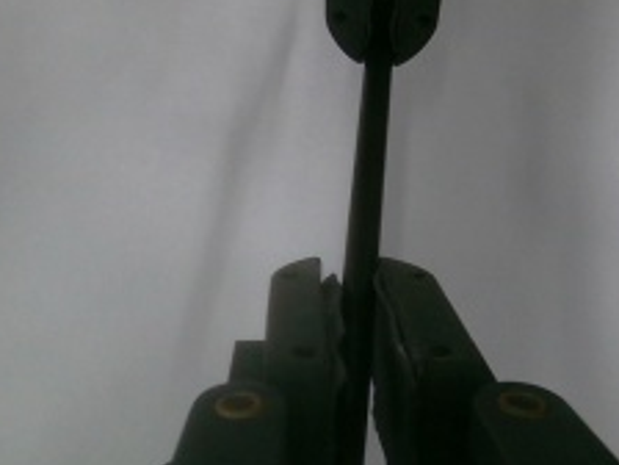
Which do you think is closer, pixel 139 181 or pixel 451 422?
pixel 451 422

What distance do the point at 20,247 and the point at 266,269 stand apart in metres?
0.064

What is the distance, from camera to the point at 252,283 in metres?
0.155

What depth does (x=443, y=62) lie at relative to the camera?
0.182 meters

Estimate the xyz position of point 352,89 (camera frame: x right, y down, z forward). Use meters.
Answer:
(0.012, -0.041, 0.177)

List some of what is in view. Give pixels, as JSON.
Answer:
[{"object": "strip", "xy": [368, 164]}]

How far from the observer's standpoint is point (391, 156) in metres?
0.170

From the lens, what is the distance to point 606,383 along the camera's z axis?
0.153 meters

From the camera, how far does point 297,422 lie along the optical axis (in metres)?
0.073

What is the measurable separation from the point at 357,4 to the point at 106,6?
9.2cm

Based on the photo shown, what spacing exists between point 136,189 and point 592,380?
129 millimetres

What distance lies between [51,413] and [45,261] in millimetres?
39

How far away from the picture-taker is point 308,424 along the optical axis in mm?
73

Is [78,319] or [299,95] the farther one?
[299,95]

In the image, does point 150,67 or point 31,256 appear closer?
point 31,256

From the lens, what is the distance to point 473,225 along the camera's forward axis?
6.50 inches

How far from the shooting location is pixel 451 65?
7.16 inches

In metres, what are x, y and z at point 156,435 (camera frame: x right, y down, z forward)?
(-0.037, 0.049, 0.140)
